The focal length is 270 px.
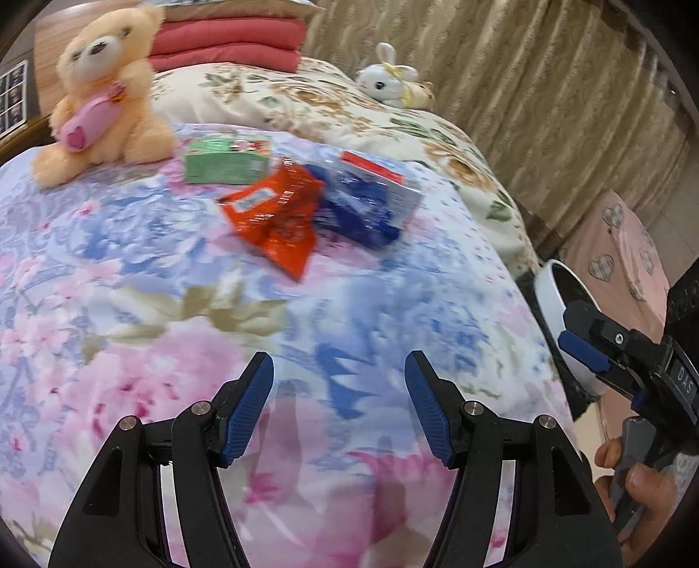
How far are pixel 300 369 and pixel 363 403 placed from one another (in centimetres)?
3.9

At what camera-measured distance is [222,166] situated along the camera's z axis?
0.220 meters

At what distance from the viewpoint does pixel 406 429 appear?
133 millimetres

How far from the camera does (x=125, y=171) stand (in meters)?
0.204

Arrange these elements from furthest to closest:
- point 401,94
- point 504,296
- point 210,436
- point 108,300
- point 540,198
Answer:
point 540,198 > point 401,94 > point 504,296 > point 108,300 > point 210,436

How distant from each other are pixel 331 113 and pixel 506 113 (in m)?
1.303

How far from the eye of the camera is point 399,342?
0.565 ft

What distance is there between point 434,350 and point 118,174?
0.343 metres

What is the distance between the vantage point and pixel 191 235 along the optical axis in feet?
0.587

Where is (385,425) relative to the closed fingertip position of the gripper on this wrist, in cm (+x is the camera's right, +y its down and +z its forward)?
(2.7, 4.1, 0.2)

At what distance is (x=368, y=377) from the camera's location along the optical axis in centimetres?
15.0

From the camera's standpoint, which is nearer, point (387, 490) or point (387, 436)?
point (387, 490)

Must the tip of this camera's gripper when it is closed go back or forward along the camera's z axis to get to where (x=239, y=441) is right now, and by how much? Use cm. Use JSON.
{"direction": "back", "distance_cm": 5.9}

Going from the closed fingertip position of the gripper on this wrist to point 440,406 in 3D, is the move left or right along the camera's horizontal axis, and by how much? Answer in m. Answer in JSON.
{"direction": "right", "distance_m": 0.034}

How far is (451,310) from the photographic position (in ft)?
0.677

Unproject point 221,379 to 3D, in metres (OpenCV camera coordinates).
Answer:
(-0.060, 0.047, 0.125)

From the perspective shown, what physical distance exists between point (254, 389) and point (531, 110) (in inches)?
71.10

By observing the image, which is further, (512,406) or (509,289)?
(509,289)

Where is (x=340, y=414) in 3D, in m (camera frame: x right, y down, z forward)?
(0.002, 0.067, 0.132)

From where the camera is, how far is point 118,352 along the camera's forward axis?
0.360 feet

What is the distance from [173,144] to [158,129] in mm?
27

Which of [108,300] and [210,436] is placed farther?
[108,300]

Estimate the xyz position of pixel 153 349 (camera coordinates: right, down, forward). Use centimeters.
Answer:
(-10.0, 3.4, 12.0)

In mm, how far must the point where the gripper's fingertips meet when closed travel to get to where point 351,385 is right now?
26

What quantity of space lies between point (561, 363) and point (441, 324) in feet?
0.550

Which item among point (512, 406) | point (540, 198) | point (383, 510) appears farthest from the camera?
point (540, 198)

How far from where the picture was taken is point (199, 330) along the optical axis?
137 millimetres
